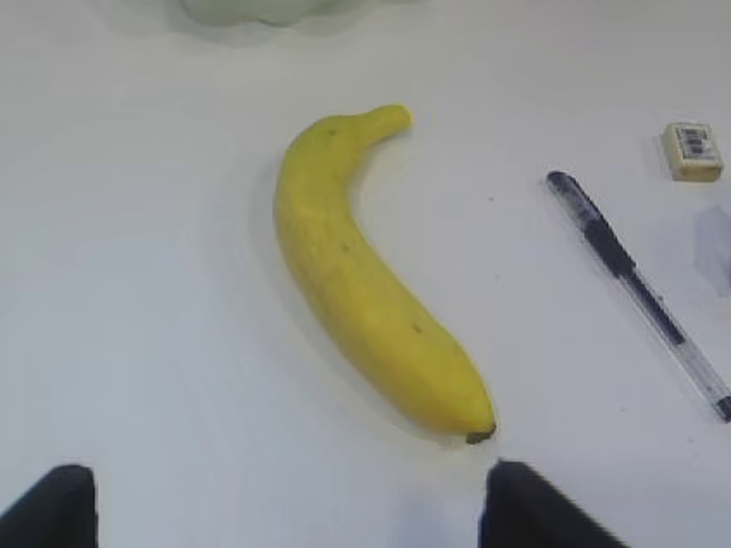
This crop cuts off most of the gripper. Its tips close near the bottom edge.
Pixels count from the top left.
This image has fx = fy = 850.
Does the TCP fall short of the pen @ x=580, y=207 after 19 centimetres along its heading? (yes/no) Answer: Yes.
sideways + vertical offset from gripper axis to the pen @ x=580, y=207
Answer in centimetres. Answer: 15.1 to the right; 3.8 down
